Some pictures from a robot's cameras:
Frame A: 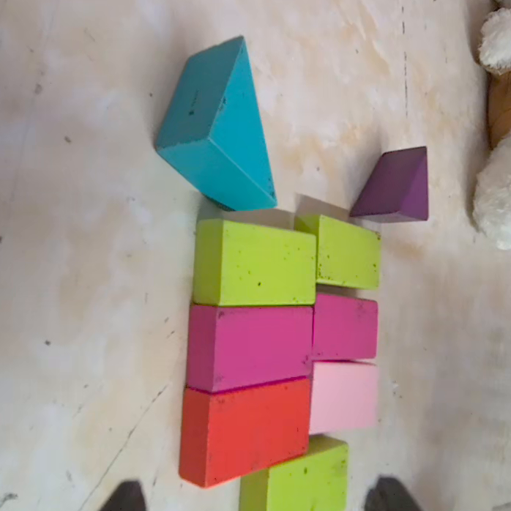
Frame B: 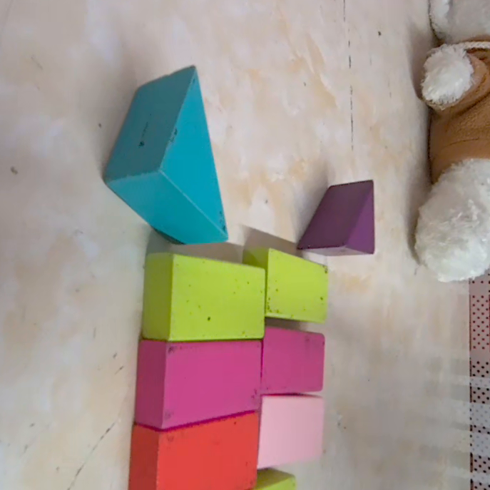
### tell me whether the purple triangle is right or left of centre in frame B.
right

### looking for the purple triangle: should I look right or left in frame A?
right

